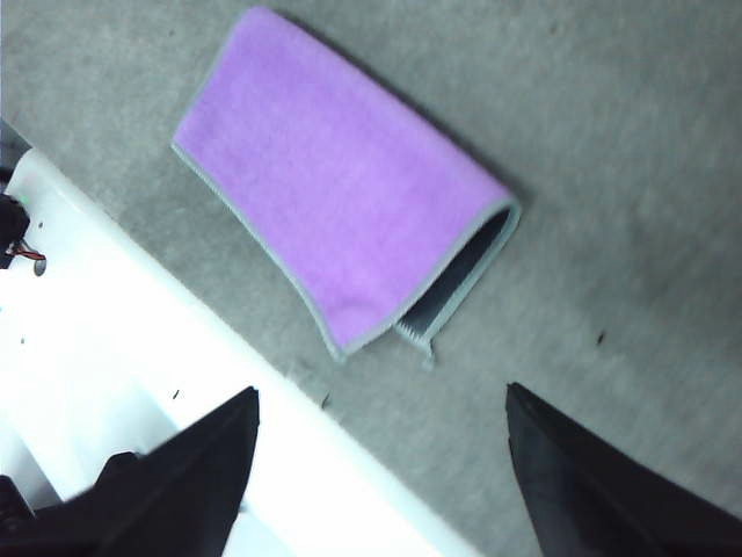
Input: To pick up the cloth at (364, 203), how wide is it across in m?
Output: 0.124
